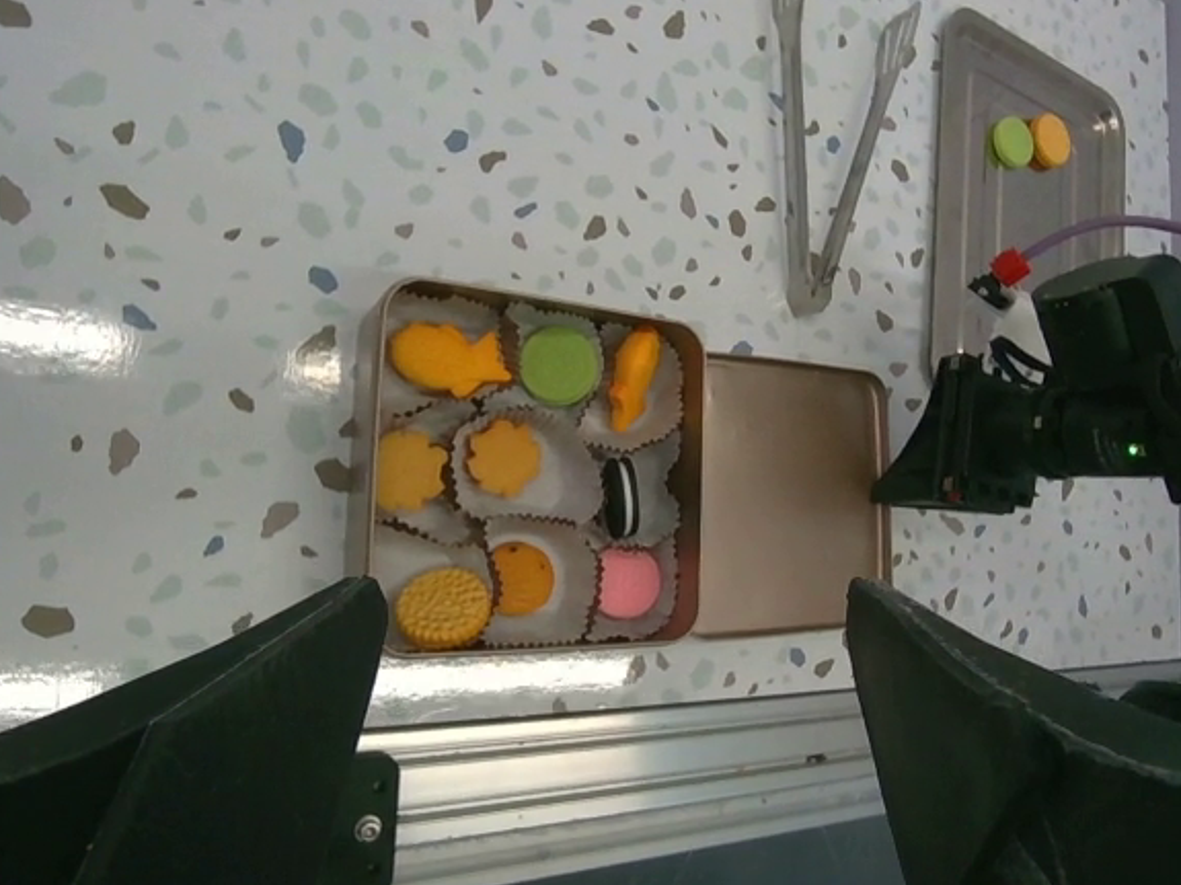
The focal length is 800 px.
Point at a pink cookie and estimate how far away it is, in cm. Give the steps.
Position in the image: (631, 571)
Edges: (630, 551), (630, 619)
Apparent span = 619 - 551 = 68 px
True span ≈ 3.9 cm
Distance from the camera = focal length × true span / apparent span = 800 × 3.9 / 68 = 45.9 cm
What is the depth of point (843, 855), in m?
0.555
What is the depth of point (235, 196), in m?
0.396
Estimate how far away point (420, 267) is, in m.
0.441
